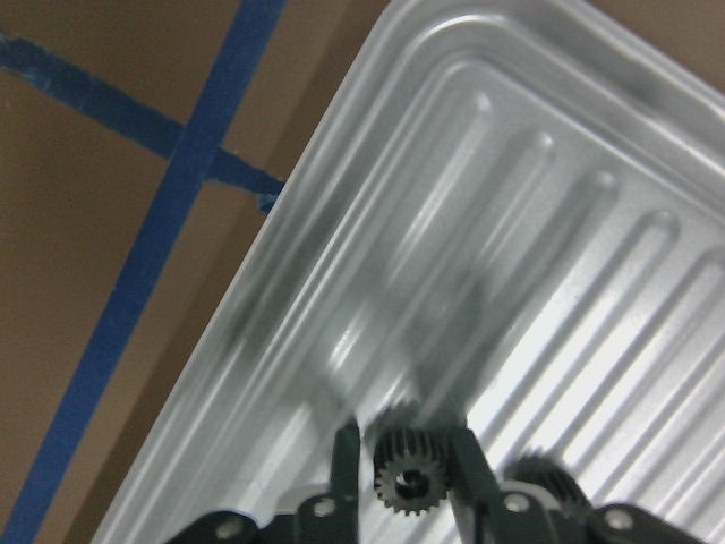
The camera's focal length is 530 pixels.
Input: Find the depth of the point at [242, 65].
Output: Approximately 0.13 m.
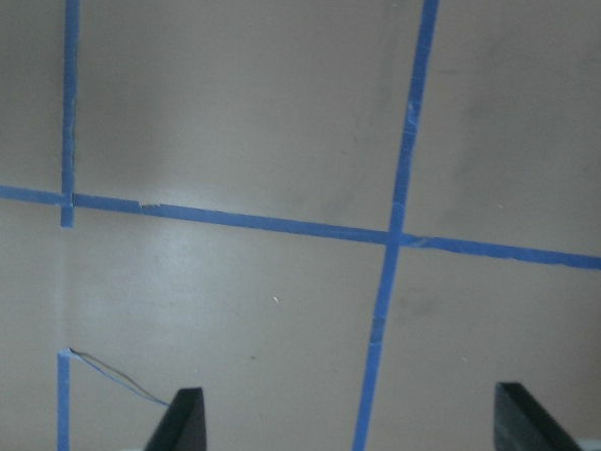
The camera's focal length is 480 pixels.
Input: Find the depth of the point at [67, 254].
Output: Approximately 0.37 m.
